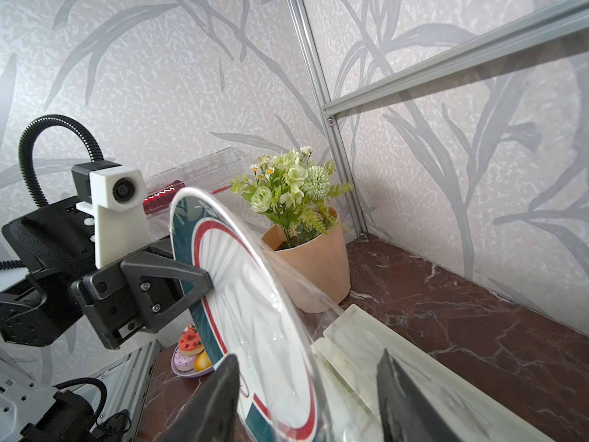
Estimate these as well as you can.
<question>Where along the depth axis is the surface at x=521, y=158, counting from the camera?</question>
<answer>The surface at x=521, y=158 sits about 13.4 in away.</answer>
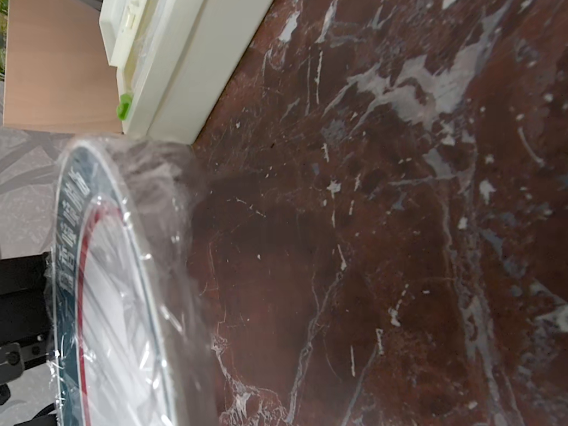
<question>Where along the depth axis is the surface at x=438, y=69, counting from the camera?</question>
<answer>The surface at x=438, y=69 sits about 8.2 in away.</answer>
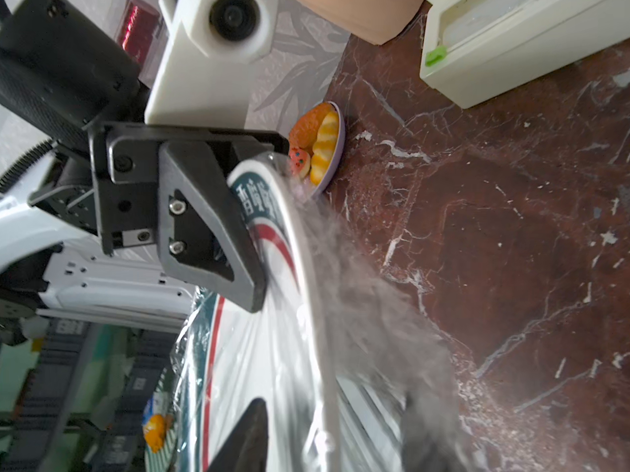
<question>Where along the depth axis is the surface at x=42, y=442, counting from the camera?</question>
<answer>The surface at x=42, y=442 sits about 81.8 in away.</answer>
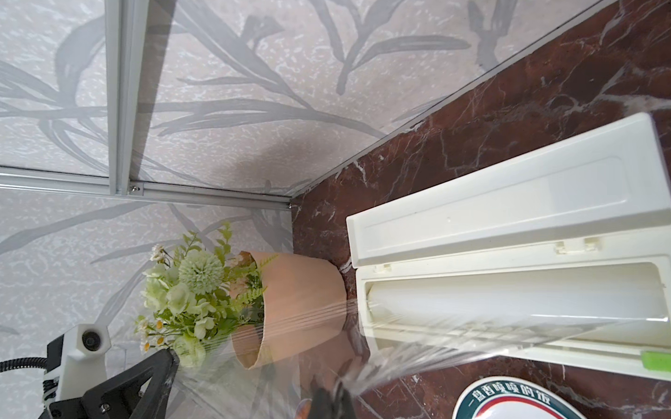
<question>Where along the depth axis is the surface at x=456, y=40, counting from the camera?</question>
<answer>The surface at x=456, y=40 sits about 14.8 in away.</answer>
